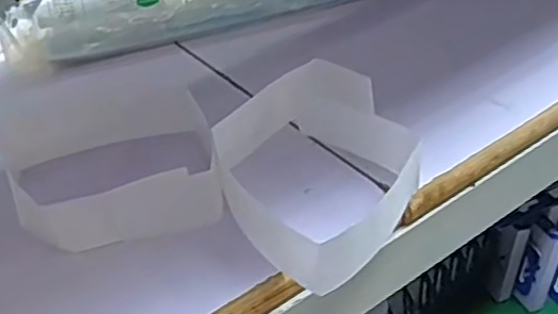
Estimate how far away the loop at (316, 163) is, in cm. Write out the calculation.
Endpoints: (243, 103), (372, 260)
Actual span ≈ 8.9 cm
Apparent span = sqrt((372 - 243)^2 + (260 - 103)^2) = 203 px
Focal length ≈ 690 px
Depth = focal length * actual span / apparent span = 690 * 8.9 / 203 = 30.3 cm
